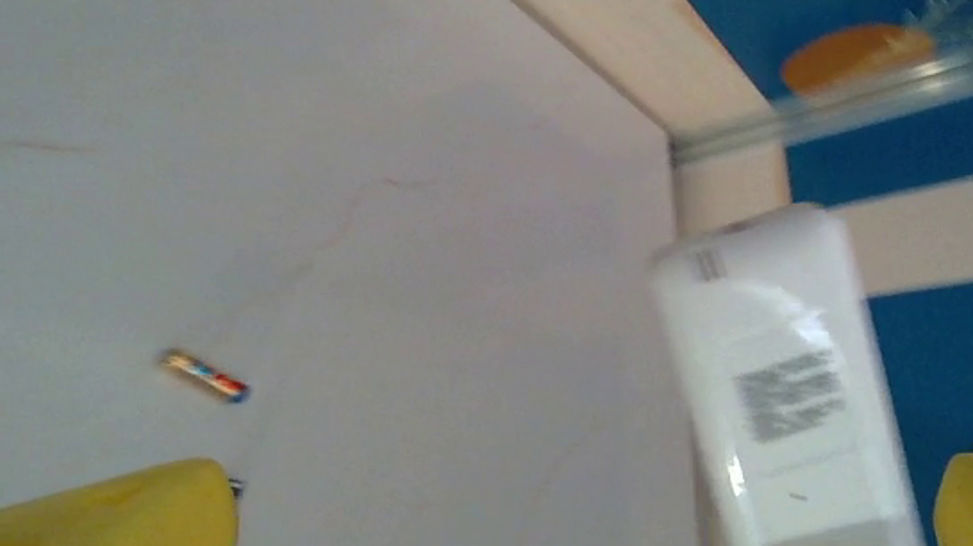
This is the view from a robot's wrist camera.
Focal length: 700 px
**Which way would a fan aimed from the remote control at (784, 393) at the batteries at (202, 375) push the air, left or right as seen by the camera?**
Left

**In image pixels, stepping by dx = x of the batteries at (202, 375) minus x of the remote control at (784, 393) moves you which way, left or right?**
Left

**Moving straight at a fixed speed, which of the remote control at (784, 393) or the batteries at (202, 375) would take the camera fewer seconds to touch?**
The remote control

